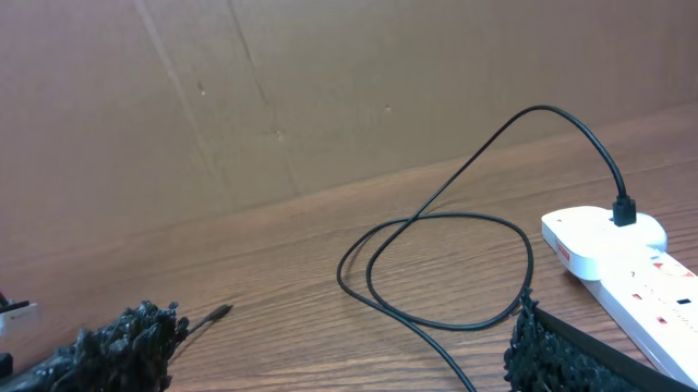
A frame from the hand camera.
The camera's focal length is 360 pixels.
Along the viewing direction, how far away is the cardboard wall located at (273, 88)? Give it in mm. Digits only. 586
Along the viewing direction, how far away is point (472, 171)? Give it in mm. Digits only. 553
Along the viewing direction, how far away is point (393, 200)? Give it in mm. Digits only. 539
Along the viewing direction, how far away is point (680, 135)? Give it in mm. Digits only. 480
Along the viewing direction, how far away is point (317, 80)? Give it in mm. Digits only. 575
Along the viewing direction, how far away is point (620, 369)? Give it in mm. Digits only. 61
